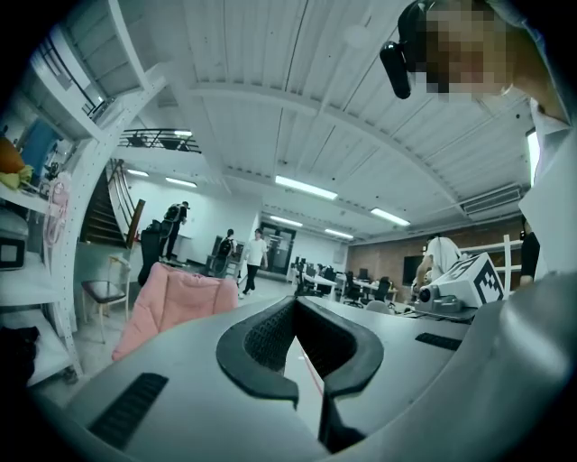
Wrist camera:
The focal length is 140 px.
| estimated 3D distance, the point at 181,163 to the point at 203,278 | 393 centimeters. |
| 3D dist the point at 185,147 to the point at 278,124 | 304 centimeters. |
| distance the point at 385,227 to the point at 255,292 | 458 centimeters. |
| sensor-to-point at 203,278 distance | 89 centimeters. |
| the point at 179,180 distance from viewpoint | 332 centimeters. |
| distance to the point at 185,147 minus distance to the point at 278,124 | 117 centimeters. |
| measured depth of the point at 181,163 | 301 centimeters. |
